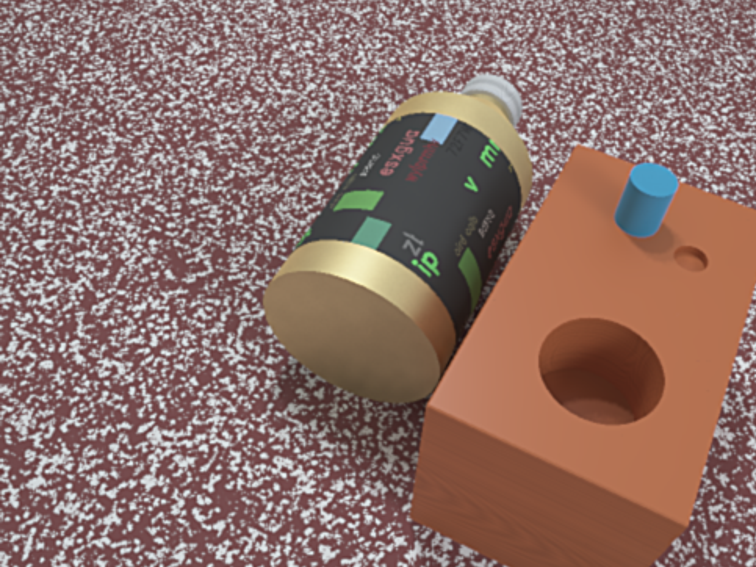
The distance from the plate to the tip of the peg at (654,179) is 18 mm.
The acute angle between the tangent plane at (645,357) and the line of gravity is 0°.
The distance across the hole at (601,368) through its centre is 37 mm.
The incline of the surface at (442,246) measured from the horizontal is 35°.
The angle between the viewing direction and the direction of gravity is 40°.
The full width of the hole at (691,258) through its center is 11 mm.
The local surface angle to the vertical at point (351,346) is 0°.
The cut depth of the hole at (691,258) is 3 mm.
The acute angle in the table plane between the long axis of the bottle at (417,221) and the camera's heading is 23°.
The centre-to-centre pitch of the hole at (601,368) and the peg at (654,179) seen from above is 64 mm.
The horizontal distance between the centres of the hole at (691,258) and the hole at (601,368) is 57 mm.
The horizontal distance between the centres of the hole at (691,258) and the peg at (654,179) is 22 mm.
